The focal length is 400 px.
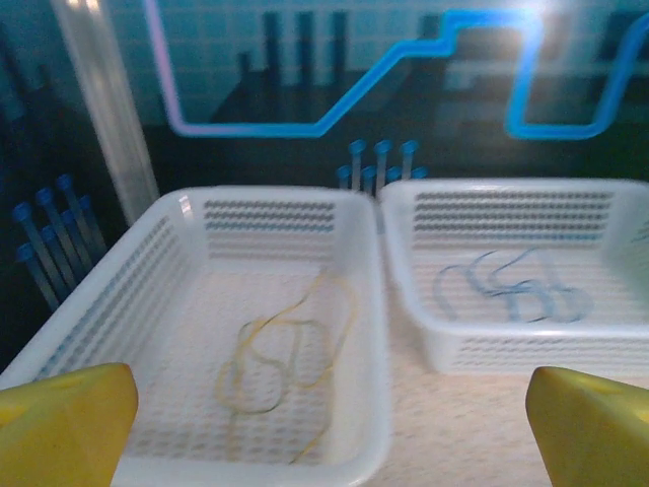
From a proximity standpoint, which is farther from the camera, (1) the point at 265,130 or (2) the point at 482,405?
(1) the point at 265,130

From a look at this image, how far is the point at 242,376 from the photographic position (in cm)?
38.4

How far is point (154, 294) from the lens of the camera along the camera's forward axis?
17.20 inches

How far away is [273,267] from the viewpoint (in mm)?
519

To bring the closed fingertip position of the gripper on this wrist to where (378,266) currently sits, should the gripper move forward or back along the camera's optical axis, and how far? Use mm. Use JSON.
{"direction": "forward", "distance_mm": 272}

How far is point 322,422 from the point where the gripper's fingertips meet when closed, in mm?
284

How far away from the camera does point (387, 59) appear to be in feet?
1.646

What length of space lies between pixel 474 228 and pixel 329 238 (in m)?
0.195

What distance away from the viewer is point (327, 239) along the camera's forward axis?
506 millimetres

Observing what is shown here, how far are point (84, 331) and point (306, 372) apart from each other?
0.203 meters

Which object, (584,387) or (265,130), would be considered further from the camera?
(265,130)

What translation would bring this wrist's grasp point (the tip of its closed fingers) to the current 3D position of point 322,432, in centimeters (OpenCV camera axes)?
(-0.3, 13.0, 24.7)

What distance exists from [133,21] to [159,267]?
0.319 m

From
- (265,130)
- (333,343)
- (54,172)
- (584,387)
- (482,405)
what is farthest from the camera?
(265,130)

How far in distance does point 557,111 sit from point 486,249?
204mm

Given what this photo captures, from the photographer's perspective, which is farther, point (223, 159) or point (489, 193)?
point (223, 159)

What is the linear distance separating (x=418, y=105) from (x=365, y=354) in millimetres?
366

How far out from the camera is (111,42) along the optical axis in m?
0.509

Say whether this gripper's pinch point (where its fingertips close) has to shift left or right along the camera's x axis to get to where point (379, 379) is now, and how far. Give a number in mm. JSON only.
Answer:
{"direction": "right", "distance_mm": 35}

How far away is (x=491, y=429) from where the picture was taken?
34.0cm

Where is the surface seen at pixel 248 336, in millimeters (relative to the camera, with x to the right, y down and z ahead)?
(-81, 101, 426)

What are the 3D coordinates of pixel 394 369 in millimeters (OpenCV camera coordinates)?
(70, 127, 394)

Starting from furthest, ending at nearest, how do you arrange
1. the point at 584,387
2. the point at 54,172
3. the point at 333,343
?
the point at 54,172, the point at 333,343, the point at 584,387

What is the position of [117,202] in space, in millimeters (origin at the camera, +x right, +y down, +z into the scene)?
(-307, -60, 582)

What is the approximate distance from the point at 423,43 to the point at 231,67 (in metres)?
0.249

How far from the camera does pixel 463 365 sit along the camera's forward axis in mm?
365

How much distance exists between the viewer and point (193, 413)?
1.154ft
